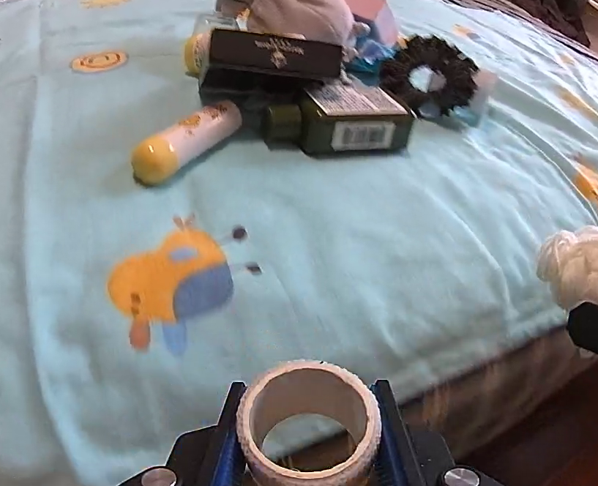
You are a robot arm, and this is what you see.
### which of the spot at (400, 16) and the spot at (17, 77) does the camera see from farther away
the spot at (400, 16)

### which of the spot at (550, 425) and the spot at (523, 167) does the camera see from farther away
the spot at (550, 425)

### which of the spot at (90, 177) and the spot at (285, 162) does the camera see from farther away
the spot at (285, 162)

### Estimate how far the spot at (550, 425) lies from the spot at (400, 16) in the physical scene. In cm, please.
73.2 centimetres

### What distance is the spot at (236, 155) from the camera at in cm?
22.3 centimetres

